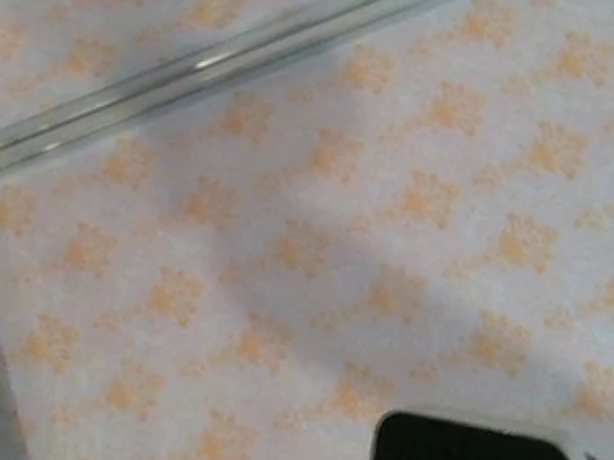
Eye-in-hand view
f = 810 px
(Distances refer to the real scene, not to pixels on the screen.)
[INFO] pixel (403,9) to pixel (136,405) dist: 45.0 centimeters.
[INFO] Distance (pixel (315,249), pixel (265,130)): 12.9 centimeters.
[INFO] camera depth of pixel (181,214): 75.9 centimeters.
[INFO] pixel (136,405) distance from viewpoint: 70.1 centimeters.
